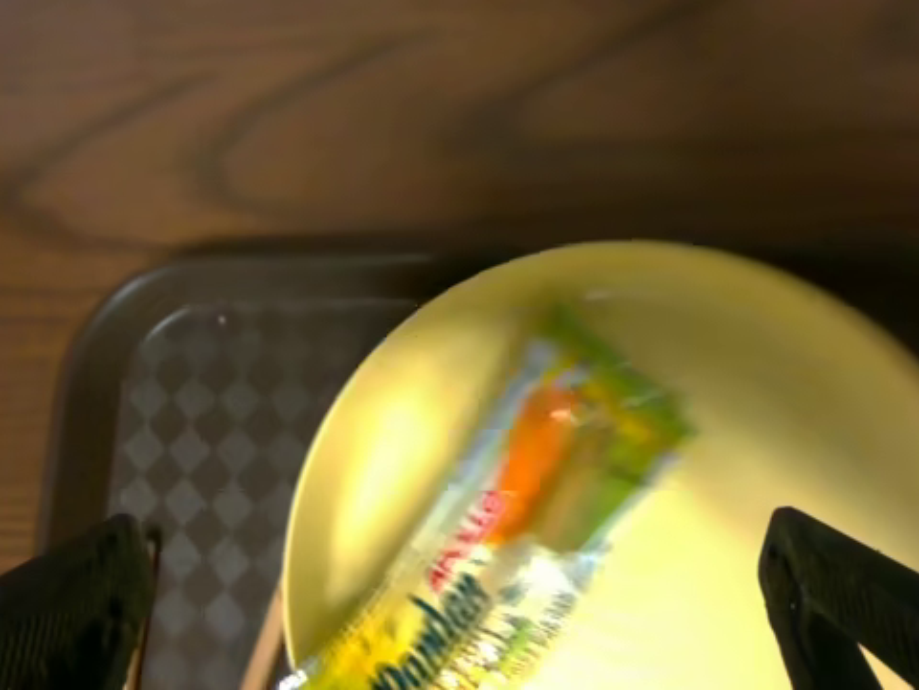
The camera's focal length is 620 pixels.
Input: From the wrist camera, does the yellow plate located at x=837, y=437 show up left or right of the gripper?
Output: Right.
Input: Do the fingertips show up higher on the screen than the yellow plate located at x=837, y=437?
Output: No.
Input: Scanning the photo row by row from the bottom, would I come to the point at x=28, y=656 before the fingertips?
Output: Yes.
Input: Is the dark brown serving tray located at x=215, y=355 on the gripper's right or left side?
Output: Left.
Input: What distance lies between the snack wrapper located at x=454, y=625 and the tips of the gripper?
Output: 8.5 cm.
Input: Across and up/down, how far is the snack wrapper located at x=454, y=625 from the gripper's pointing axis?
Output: Right 0.3 cm, down 6.9 cm.
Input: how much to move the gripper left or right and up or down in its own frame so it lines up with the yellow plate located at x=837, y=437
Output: Right 10.5 cm, down 2.0 cm.
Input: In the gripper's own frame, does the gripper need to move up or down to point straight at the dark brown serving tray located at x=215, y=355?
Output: Down.
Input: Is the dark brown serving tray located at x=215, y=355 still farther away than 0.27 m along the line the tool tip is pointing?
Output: No.
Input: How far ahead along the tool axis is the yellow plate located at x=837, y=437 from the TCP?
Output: 6.8 cm.
